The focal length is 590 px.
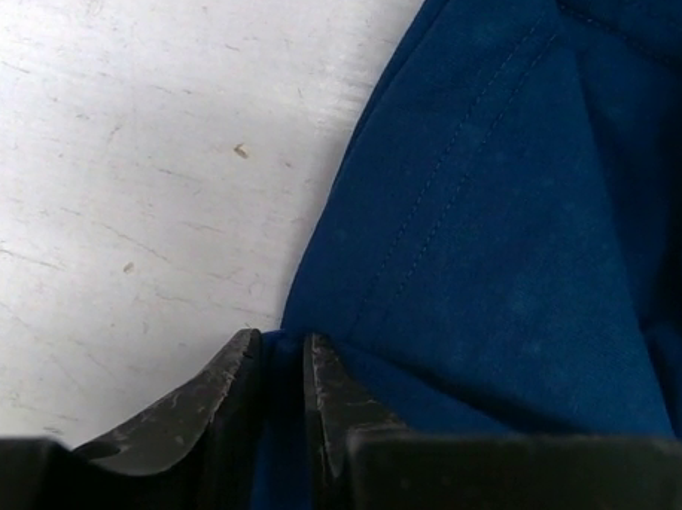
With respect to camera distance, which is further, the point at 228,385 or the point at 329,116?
the point at 329,116

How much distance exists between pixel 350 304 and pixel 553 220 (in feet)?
0.18

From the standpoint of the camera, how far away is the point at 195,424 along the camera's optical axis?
0.277 ft

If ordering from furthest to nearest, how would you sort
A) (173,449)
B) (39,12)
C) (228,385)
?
(39,12)
(228,385)
(173,449)

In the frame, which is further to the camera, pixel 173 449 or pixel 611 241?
pixel 611 241

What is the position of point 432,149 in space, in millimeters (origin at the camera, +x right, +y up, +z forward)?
(22, 26, 147)

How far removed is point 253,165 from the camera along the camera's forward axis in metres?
0.15

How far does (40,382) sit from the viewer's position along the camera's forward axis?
6.13 inches

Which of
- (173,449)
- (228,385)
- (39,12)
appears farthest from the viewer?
(39,12)

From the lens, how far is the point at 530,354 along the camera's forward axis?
15.0 cm

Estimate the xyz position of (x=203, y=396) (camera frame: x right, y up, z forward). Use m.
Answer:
(-0.023, -0.024, 0.097)

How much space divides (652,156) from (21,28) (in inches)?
6.35

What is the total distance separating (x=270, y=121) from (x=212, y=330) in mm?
57

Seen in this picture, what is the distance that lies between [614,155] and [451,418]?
78mm

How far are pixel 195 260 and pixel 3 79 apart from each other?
68mm

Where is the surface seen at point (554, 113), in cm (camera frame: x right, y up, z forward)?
(5.2, 3.4, 14.7)

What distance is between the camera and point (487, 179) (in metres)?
0.15

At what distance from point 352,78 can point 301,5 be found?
0.02 meters

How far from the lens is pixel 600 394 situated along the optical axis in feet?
0.49

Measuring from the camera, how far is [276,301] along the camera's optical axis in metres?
0.15

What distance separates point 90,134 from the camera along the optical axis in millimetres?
148

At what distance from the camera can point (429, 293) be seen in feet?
0.49

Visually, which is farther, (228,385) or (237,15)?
(237,15)
